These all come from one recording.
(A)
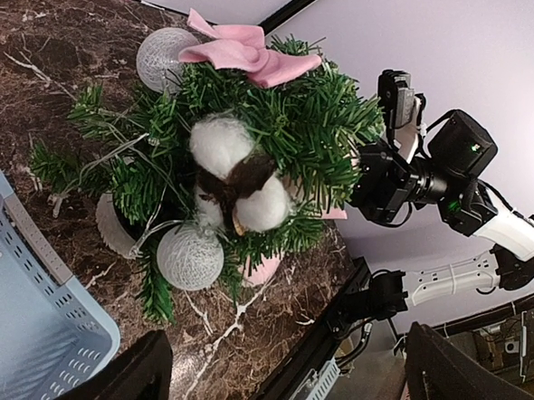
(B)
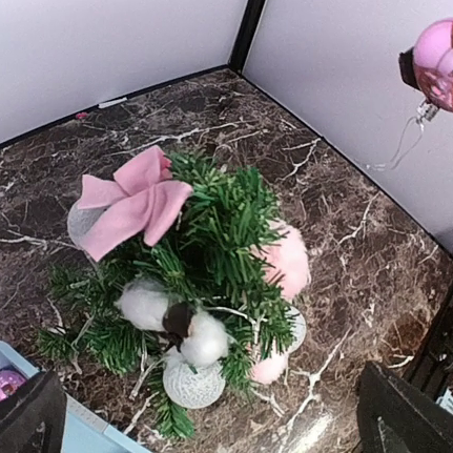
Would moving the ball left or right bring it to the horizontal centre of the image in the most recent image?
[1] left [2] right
[1]
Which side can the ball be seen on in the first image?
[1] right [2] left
[2]
